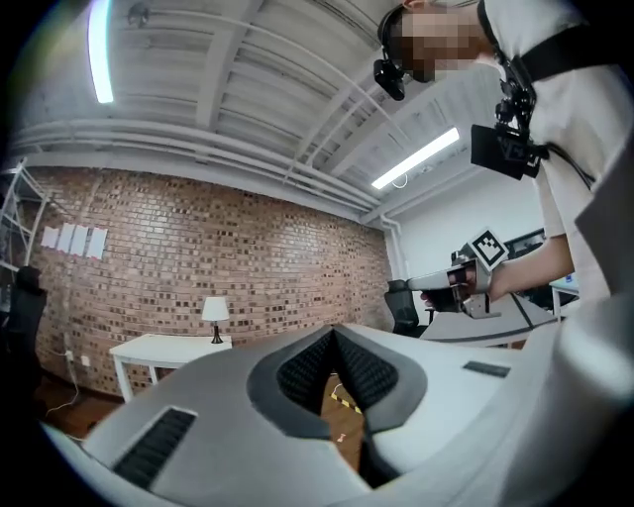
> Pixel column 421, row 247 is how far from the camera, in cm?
That's 247.7cm.
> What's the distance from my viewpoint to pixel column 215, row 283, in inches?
Estimated at 46.6in.
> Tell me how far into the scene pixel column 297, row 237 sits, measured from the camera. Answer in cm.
Close to 187.8cm.
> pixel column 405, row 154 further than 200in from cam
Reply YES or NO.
NO
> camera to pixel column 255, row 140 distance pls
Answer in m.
Approximately 1.494m.
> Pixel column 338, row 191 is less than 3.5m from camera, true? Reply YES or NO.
YES
